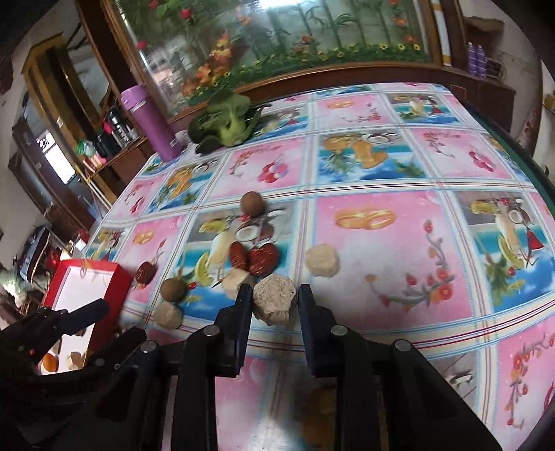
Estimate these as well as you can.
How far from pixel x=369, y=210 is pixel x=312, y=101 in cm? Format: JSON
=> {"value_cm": 31.9}
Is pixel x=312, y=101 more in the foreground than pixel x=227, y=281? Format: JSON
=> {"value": false}
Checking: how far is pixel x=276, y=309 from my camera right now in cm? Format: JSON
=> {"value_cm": 10.5}
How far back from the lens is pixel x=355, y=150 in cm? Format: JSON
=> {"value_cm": 23.6}
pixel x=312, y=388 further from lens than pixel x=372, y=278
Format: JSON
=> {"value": false}
